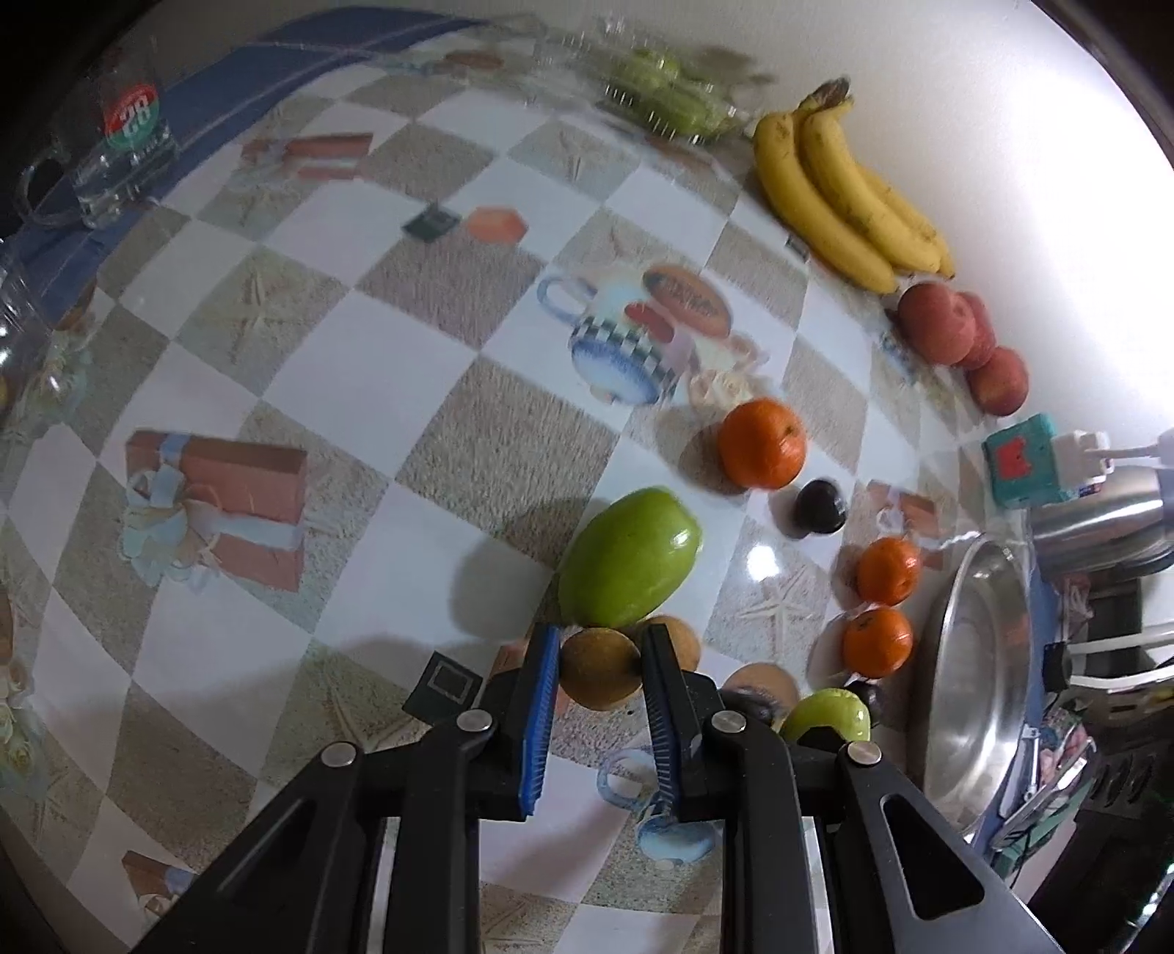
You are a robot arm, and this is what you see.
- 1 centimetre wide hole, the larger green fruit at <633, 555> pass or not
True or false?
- False.
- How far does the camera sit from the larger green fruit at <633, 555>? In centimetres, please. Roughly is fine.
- 14 centimetres.
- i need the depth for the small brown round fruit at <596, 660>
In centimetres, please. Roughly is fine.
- 12 centimetres.
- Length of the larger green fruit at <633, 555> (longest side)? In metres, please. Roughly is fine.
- 0.05 metres.
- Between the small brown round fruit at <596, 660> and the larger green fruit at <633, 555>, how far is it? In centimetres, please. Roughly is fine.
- 4 centimetres.
